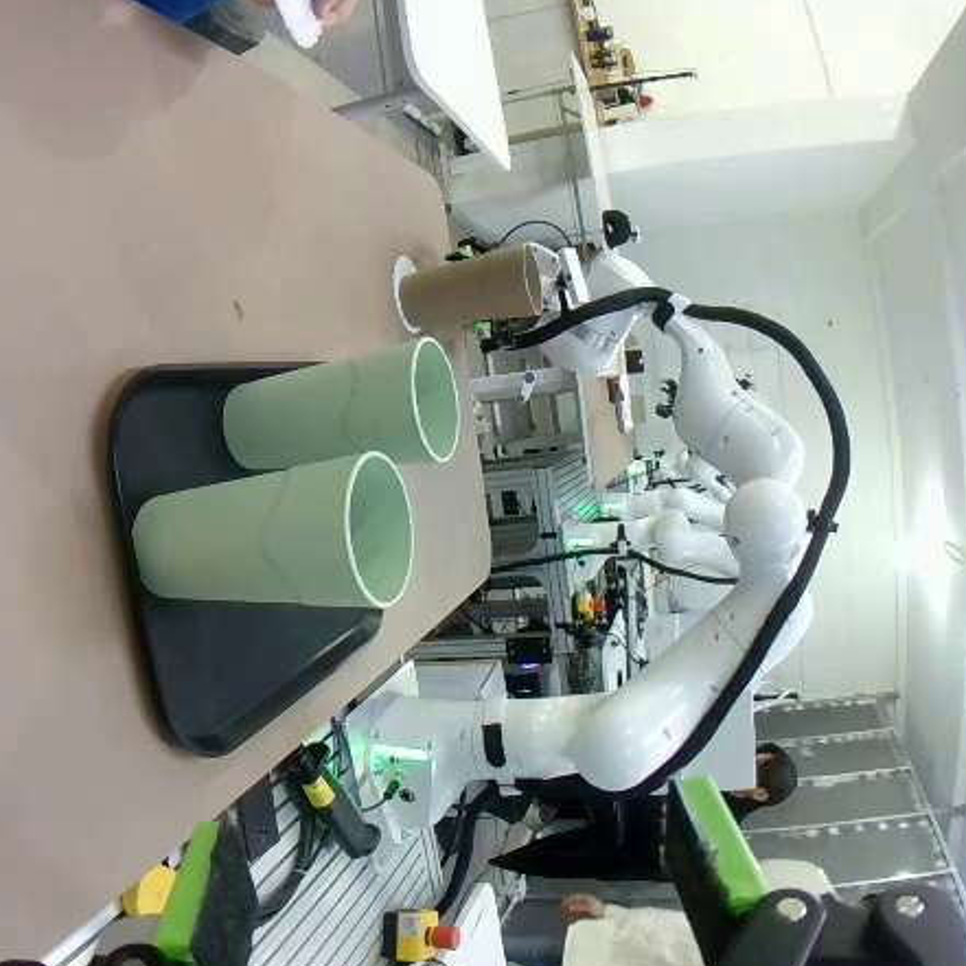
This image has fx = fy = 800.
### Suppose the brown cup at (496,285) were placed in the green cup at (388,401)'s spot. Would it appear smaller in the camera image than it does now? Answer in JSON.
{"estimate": "no"}

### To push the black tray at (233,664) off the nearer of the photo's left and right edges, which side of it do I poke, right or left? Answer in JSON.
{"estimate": "right"}

